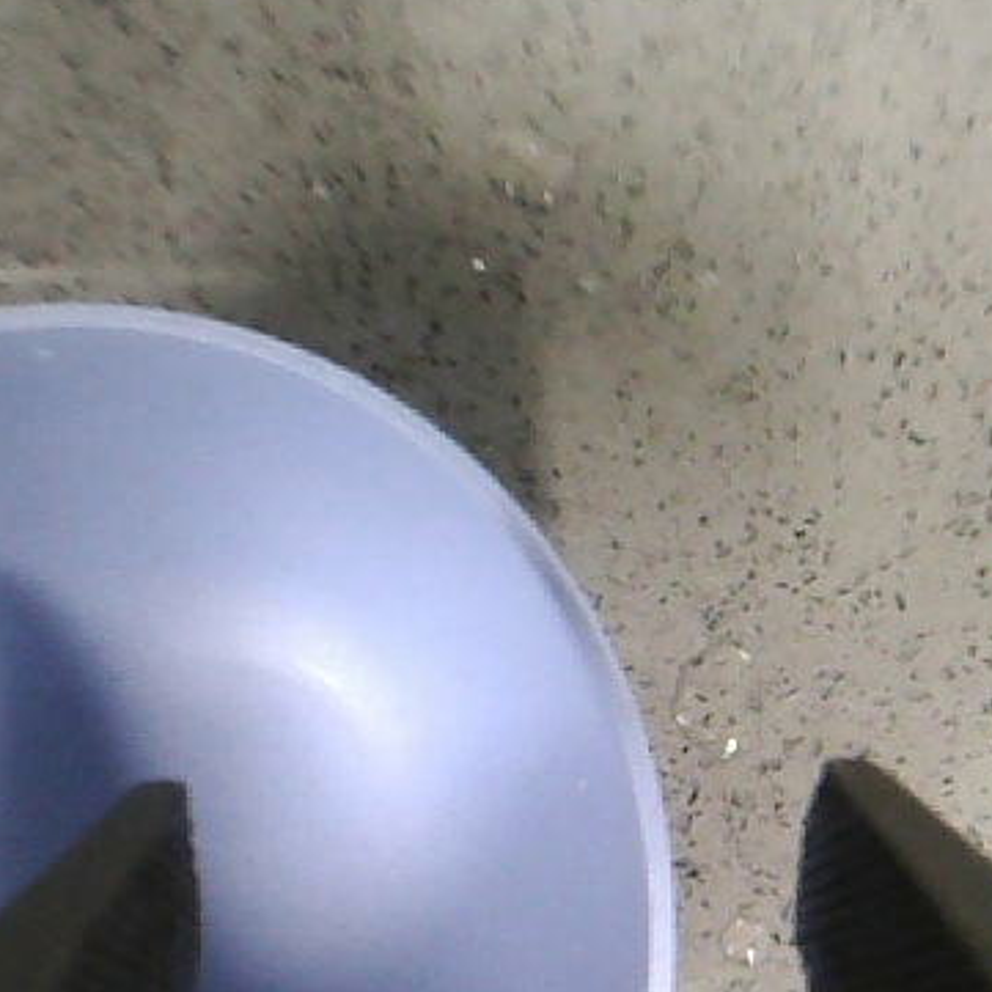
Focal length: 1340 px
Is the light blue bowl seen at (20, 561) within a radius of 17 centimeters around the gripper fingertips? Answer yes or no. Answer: Yes.
